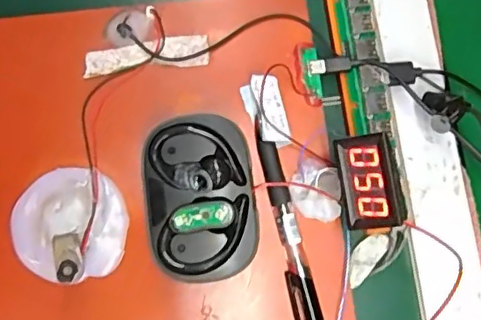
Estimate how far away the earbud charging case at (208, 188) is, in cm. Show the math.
Opposite edges: (188, 115), (211, 281)
Physical size ≈ 9.3 cm
Apparent size = √((211 - 188)² + (281 - 115)²) = 168 px
Focal length ≈ 580 px
Depth = focal length × physical size / apparent size = 580 × 9.3 / 168 = 32.1 cm
